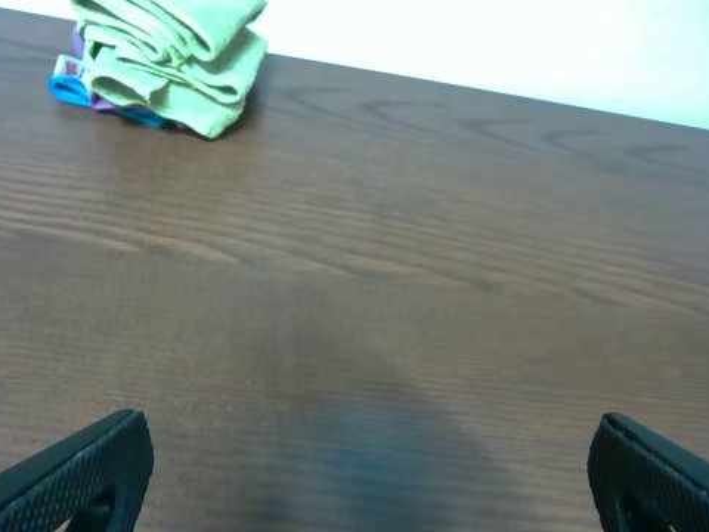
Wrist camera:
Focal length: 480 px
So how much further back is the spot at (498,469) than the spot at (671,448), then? 6.5 inches.
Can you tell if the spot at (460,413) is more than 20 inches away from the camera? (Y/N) N.
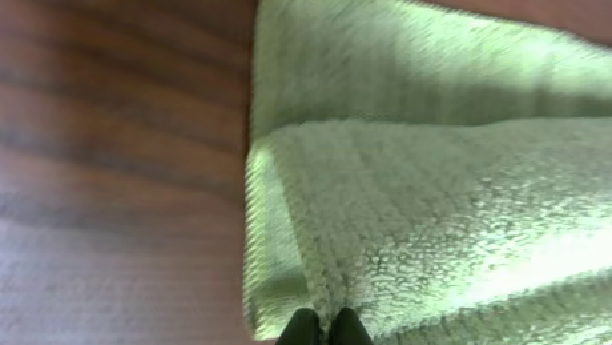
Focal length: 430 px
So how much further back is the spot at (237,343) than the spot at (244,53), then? 1.0 inches.
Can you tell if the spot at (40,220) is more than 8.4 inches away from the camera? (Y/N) N.
